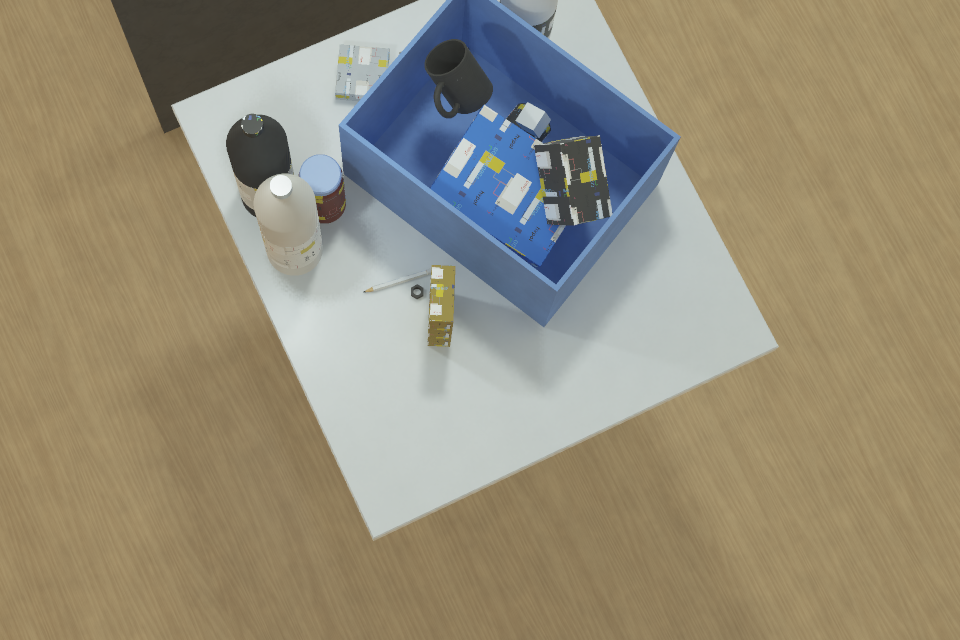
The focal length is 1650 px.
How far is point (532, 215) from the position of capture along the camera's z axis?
96.46 inches

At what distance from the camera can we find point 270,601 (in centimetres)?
334.3

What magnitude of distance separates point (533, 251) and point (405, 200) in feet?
0.690

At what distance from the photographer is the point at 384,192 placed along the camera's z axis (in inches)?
99.61

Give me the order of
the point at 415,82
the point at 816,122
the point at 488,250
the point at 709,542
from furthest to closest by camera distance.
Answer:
the point at 816,122
the point at 709,542
the point at 415,82
the point at 488,250

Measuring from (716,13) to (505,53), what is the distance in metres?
1.253

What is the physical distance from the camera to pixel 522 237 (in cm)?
245.0

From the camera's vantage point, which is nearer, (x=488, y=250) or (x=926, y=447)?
(x=488, y=250)

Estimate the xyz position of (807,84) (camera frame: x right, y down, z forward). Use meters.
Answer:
(0.729, -0.524, 3.667)

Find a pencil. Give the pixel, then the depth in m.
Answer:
(399, 280), 2.558 m

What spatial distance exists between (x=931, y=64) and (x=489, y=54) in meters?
1.468

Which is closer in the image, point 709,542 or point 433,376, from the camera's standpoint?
point 433,376

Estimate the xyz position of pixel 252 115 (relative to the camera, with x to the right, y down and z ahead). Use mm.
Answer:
(-316, -284, 2292)

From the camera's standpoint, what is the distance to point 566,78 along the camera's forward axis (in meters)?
2.497

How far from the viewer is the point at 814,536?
342.8 centimetres

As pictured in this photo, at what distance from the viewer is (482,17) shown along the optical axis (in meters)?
2.520

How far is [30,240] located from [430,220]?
52.81 inches

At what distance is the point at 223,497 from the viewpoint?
11.117ft
